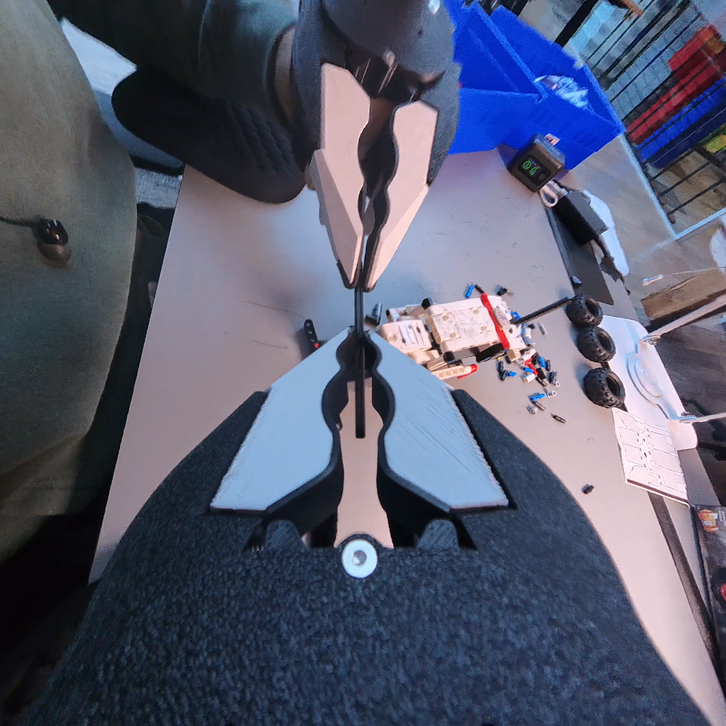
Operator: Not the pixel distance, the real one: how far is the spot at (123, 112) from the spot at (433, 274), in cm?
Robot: Roughly 34.8 centimetres.
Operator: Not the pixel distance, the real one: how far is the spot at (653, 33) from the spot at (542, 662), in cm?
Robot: Roughly 643.6 centimetres.
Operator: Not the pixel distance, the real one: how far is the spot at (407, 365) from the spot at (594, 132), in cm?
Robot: Roughly 84.8 centimetres.
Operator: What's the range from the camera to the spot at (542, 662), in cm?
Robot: It's roughly 4.1 centimetres from the lens.
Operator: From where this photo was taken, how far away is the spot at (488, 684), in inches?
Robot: I'd estimate 1.6 inches.
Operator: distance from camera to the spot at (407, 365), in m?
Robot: About 0.109 metres from the camera.
